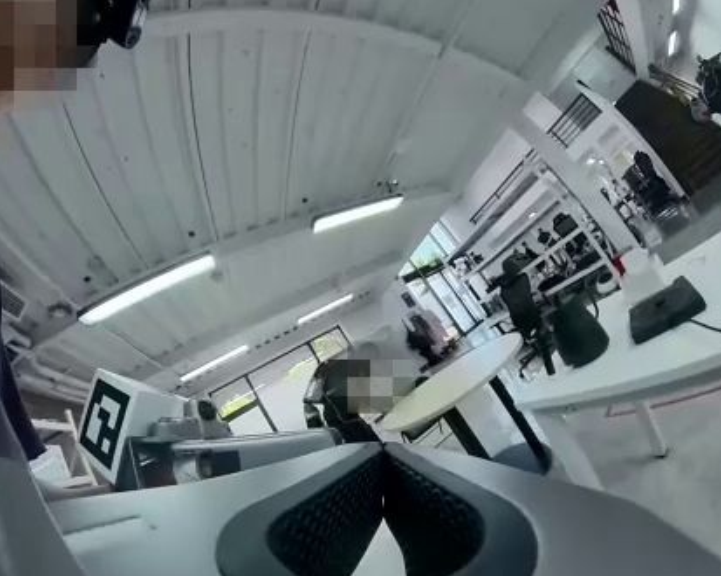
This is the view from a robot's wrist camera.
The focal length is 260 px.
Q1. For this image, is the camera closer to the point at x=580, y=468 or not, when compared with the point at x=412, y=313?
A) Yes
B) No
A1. A

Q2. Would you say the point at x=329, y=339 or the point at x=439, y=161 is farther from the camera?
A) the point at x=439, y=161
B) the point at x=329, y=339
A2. B

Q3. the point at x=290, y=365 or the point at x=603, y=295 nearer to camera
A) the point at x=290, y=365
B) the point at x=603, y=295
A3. B

